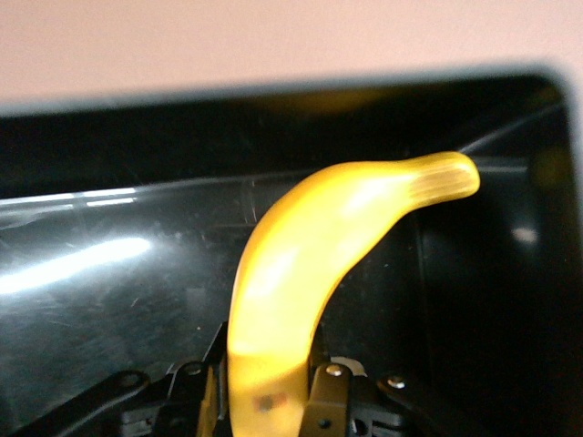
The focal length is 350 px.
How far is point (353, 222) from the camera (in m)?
0.12
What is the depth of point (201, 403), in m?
0.09
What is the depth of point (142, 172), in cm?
16.7
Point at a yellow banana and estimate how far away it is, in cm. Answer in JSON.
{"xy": [326, 223], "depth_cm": 12.3}
